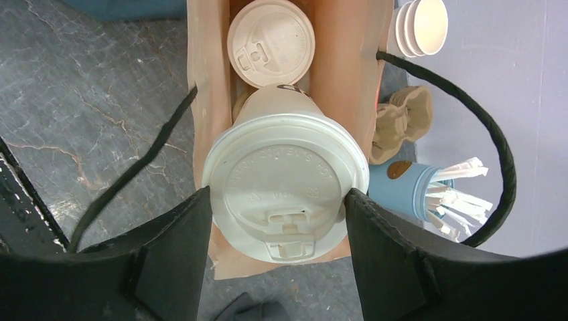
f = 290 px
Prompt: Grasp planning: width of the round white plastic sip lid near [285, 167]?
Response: 0.077 metres

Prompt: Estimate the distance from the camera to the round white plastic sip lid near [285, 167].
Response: 0.133 metres

